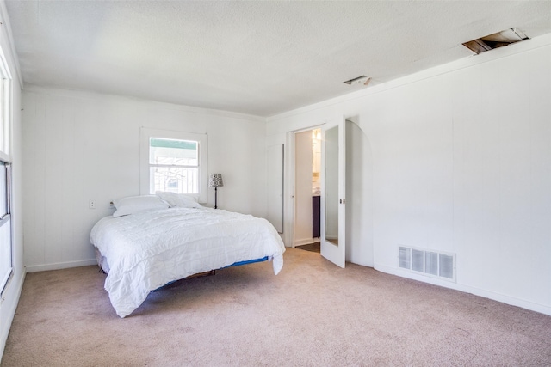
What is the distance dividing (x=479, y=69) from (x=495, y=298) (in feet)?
7.15

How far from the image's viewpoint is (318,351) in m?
2.01

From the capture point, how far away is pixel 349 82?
3717 mm

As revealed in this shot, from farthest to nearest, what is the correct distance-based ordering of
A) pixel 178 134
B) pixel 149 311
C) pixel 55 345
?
pixel 178 134 > pixel 149 311 > pixel 55 345

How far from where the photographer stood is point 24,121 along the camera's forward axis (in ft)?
12.4

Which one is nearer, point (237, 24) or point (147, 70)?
point (237, 24)

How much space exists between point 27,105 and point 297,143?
3.83 metres

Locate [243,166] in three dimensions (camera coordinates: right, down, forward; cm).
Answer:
(-58, -31, 547)

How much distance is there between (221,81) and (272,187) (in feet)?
7.83

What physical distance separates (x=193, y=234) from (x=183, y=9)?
6.05 feet

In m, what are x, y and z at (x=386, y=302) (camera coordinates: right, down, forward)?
(1.02, 1.10, 2.81)

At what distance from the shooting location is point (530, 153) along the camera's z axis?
104 inches

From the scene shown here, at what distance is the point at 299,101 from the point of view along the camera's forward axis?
4613mm

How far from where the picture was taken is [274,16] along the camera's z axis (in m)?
2.25

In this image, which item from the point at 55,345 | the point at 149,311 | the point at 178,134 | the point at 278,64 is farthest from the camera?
the point at 178,134

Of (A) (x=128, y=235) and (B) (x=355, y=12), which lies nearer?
(B) (x=355, y=12)

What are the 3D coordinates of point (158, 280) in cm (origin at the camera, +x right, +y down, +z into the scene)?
(-98, 82, 257)

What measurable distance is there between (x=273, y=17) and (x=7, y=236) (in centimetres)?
276

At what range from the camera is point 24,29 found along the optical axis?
7.92 ft

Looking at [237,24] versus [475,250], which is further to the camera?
[475,250]

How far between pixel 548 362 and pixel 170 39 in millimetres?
3569

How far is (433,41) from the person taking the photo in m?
2.67

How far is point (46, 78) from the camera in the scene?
3.58m
